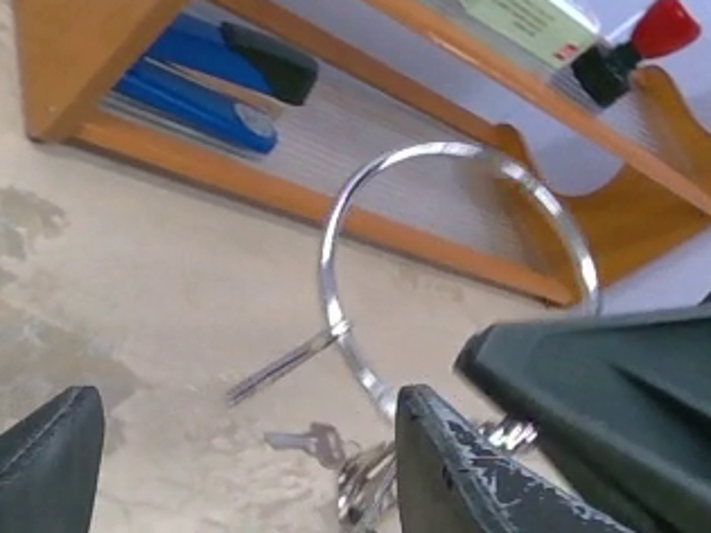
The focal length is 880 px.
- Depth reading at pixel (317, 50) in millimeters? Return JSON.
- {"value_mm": 657}
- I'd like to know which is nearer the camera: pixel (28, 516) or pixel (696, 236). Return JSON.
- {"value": "pixel (28, 516)"}
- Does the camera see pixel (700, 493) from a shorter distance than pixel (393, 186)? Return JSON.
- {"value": true}
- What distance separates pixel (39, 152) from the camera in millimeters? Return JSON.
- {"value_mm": 412}
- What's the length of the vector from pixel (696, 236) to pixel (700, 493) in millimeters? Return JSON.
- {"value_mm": 509}
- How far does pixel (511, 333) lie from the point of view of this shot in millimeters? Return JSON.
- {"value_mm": 228}
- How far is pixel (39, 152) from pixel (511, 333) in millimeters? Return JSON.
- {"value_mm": 275}
